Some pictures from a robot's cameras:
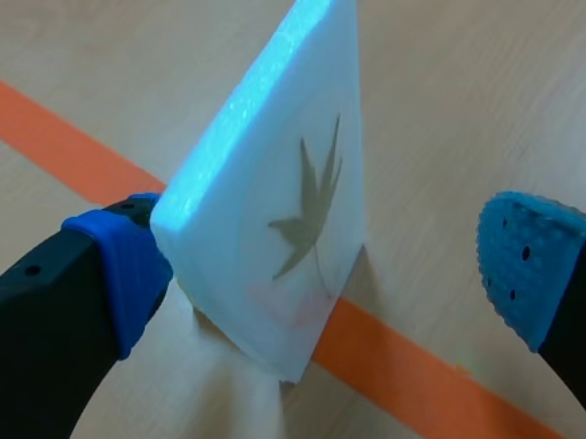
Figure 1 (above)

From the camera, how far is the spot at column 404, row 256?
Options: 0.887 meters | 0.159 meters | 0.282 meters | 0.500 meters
0.159 meters
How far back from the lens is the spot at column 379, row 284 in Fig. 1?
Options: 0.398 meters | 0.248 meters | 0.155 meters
0.155 meters
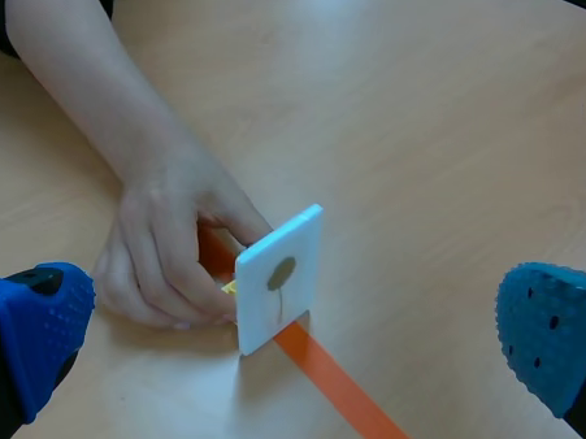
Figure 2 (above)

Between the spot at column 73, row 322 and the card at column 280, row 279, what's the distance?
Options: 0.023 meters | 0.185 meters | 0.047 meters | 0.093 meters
0.185 meters
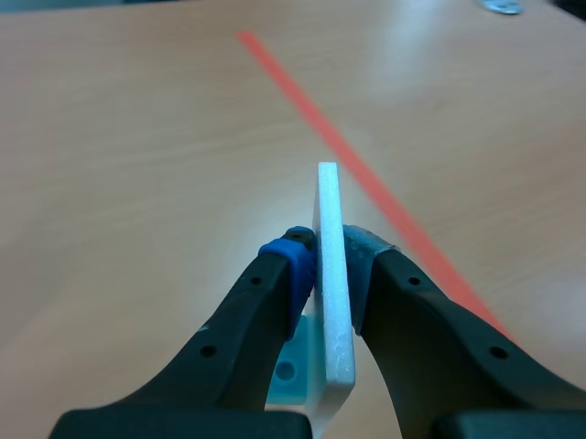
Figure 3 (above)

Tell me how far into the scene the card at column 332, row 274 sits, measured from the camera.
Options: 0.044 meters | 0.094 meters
0.094 meters
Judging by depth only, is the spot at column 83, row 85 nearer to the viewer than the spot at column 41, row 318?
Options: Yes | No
No
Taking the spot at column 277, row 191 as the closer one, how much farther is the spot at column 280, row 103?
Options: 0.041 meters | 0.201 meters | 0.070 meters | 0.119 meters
0.070 meters
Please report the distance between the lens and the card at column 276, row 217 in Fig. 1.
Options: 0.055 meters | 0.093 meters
0.093 meters
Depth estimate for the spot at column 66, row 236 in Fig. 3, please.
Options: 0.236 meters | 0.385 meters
0.236 meters
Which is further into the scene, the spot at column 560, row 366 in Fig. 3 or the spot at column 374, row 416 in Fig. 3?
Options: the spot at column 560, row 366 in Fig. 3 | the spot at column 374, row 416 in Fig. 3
the spot at column 560, row 366 in Fig. 3
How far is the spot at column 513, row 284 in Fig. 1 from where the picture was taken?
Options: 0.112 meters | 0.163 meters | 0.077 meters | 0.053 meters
0.112 meters
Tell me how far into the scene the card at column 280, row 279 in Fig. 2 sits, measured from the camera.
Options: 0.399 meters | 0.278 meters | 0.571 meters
0.278 meters
